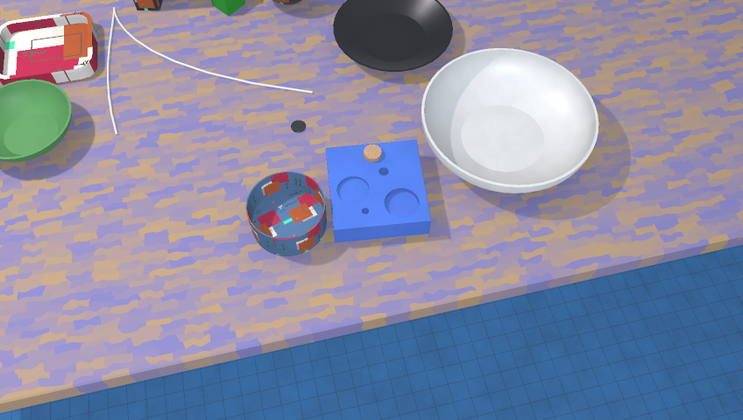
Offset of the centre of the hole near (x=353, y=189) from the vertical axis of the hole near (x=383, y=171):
4 cm
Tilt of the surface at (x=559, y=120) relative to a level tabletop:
28°
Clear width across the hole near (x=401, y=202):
4 cm
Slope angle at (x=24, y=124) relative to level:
0°
